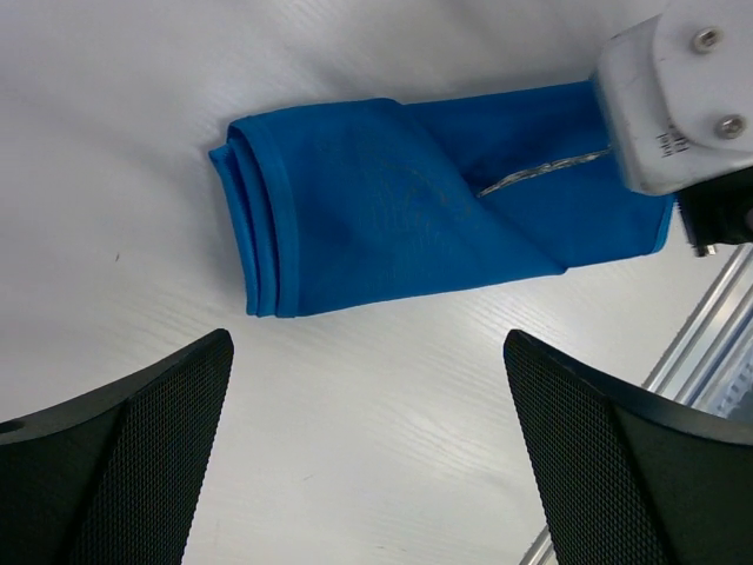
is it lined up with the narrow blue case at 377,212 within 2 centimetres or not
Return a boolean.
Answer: True
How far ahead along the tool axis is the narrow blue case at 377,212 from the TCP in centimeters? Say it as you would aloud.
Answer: Seven centimetres
